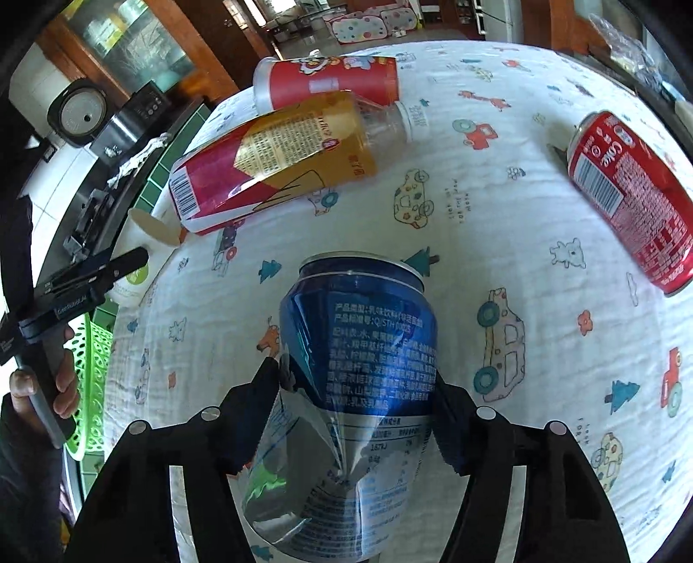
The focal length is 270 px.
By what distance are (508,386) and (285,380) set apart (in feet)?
0.339

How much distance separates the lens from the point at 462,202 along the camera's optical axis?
15.0 cm

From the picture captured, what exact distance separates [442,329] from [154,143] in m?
0.868

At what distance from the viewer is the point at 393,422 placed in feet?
0.260

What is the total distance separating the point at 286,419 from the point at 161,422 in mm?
168

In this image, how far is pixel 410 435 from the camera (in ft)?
0.270

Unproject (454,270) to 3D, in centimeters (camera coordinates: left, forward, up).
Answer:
(-5.9, 13.7, 1.3)

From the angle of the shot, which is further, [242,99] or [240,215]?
[242,99]

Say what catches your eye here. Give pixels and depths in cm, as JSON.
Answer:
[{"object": "dented blue can", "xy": [346, 389], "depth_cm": 7.9}]

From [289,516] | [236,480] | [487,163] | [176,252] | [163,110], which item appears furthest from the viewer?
[163,110]

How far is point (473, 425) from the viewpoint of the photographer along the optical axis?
7.2cm

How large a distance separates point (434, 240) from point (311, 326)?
9.6 cm

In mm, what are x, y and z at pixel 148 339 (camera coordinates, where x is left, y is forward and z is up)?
(190, 204, -43)

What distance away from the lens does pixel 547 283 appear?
0.381 feet

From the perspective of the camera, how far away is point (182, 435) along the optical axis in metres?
0.062

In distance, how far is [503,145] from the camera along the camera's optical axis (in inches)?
6.11

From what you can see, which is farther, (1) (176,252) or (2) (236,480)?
(1) (176,252)

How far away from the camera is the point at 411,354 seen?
0.287 feet
